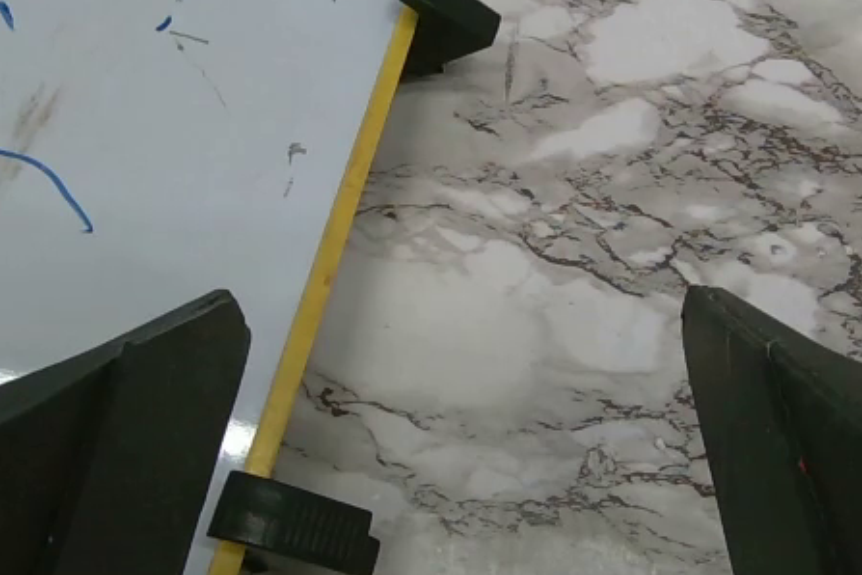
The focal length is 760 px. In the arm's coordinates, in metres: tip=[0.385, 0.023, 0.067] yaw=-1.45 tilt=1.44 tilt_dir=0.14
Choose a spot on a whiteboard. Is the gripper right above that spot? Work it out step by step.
Whiteboard: pixel (68, 124)
Going straight down, the gripper lands at: (490, 394)
Offset right in the picture ≈ -0.091 m
Offset up in the picture ≈ 0.046 m
Picture right, in the arm's axes = (cos(yaw), sin(yaw)) = (cos(-1.45), sin(-1.45)) = (0.121, -0.993)
Picture up, in the arm's axes = (-sin(yaw), cos(yaw)) = (0.993, 0.121)
Move = offset right × picture right + offset up × picture up = -0.091 × (0.121, -0.993) + 0.046 × (0.993, 0.121) = (0.035, 0.096) m
New position = tip + move = (0.385, 0.023) + (0.035, 0.096) = (0.420, 0.119) m
Distance to move = √(0.035² + 0.096²) = 0.102 m
Lined up (within 0.02 m)? 0.102 ≥ 0.02, so no
